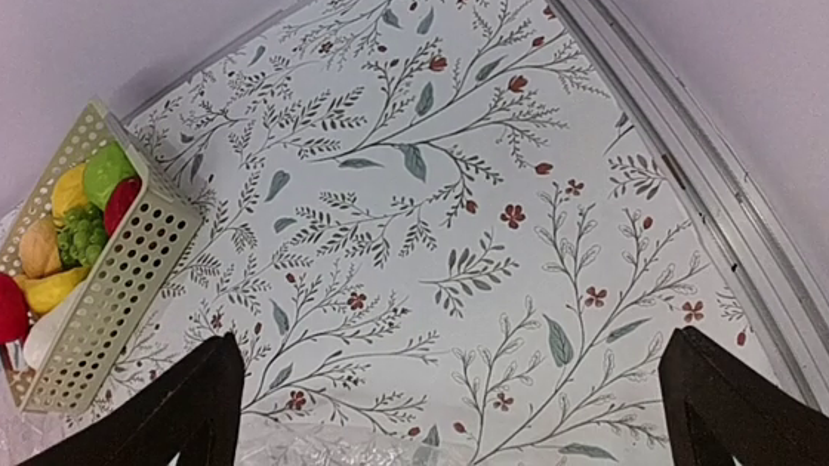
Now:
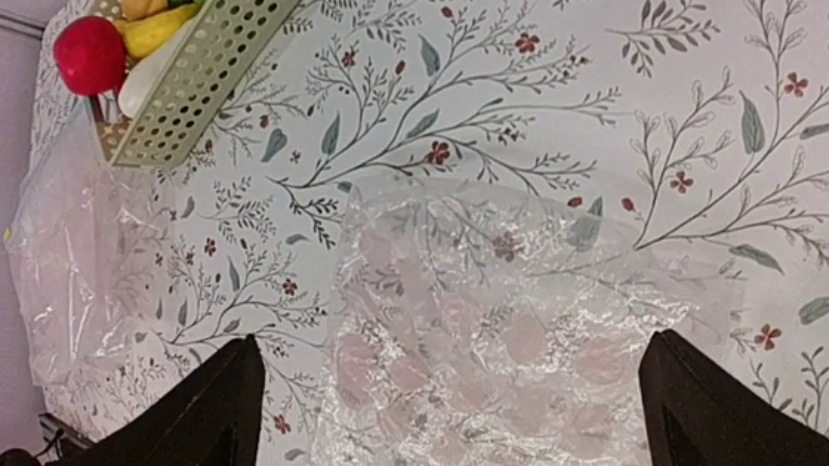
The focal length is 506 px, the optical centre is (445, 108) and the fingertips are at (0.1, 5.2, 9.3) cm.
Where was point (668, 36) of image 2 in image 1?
[473, 278]
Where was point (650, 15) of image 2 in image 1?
[456, 263]
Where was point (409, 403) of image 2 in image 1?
out of view
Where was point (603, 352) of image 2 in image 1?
out of view
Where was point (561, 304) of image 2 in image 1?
out of view
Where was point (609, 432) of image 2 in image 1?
out of view
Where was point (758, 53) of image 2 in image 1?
[556, 278]
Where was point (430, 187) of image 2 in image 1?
[293, 430]
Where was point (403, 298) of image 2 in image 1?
out of view
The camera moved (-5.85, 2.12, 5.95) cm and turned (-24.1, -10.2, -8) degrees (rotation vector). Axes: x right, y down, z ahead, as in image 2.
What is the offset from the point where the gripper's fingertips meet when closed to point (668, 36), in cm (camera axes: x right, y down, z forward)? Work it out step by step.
Match in image 1: (473, 278)
Lens distortion: too large to triangulate
Depth ≈ 27.4 cm
Right of the camera ≈ 13.0 cm
Down from the camera ≈ -4.3 cm
From the fingertips = (right, down, depth) − fingertips = (13.0, -4.3, 27.4) − (0.1, 5.2, 9.3) = (12.9, -9.5, 18.1) cm
Would the fingertips close on that exact spot? no
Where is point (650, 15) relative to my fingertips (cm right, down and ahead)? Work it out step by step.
Match in image 1: (456, 263)
Lens distortion: too large to triangulate
Depth ≈ 28.1 cm
Right of the camera ≈ 12.2 cm
Down from the camera ≈ -5.6 cm
From the fingertips = (right, down, depth) − fingertips = (12.2, -5.6, 28.1) − (0.1, 5.2, 9.3) = (12.1, -10.8, 18.8) cm
Would the fingertips close on that exact spot? no
